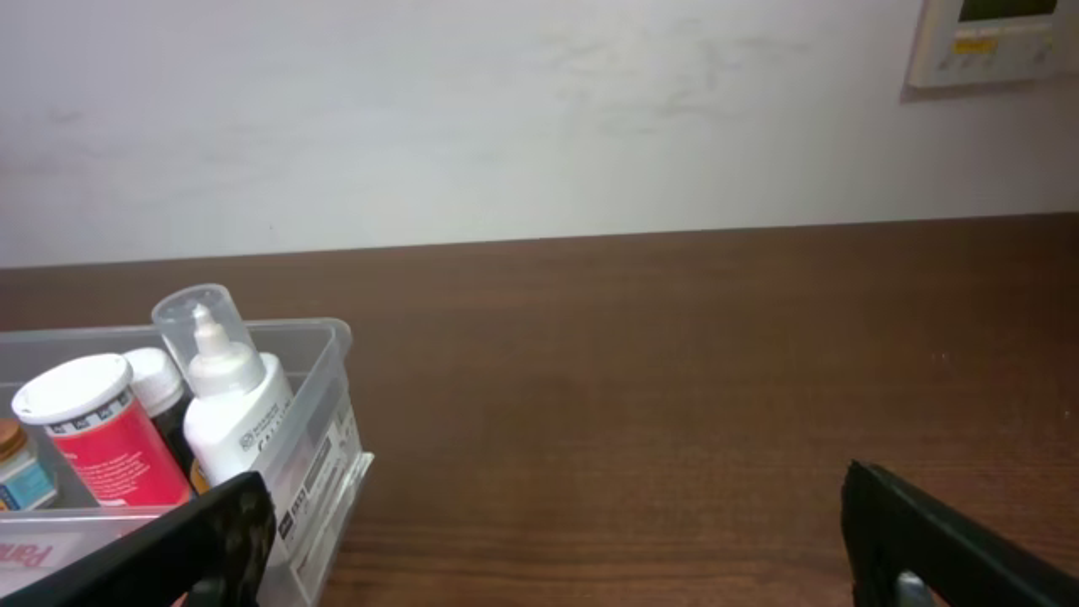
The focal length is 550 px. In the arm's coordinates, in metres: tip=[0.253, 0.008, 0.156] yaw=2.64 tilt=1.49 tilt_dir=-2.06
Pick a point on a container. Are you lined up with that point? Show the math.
Container: pixel (58, 537)
Going straight down, the gripper lands: below the picture
Error right in the picture ~ -0.191 m
Error up in the picture ~ 0.070 m
Picture right, in the arm's axes = (cos(yaw), sin(yaw)) = (cos(2.64), sin(2.64)) = (-0.877, 0.481)
Picture up, in the arm's axes = (-sin(yaw), cos(yaw)) = (-0.481, -0.877)
Move = error right * picture right + error up * picture up = -0.191 * (-0.877, 0.481) + 0.070 * (-0.481, -0.877) = (0.134, -0.153) m
Target = tip + move = (0.253, 0.008) + (0.134, -0.153) = (0.387, -0.145) m
Length of the move = sqrt(0.134**2 + (-0.153)**2) = 0.203 m
Lined up (within 0.02 m)? 0.203 >= 0.02, so no
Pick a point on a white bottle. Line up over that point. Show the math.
White bottle: pixel (241, 403)
Going straight down, the gripper lands: below the picture
Error right in the picture ~ -0.134 m
Error up in the picture ~ 0.118 m
Picture right, in the arm's axes = (cos(yaw), sin(yaw)) = (cos(2.64), sin(2.64)) = (-0.877, 0.481)
Picture up, in the arm's axes = (-sin(yaw), cos(yaw)) = (-0.481, -0.877)
Move = error right * picture right + error up * picture up = -0.134 * (-0.877, 0.481) + 0.118 * (-0.481, -0.877) = (0.061, -0.168) m
Target = tip + move = (0.253, 0.008) + (0.061, -0.168) = (0.314, -0.160) m
Length of the move = sqrt(0.061**2 + (-0.168)**2) = 0.179 m
Lined up already (within 0.02 m)? 0.179 >= 0.02, so no
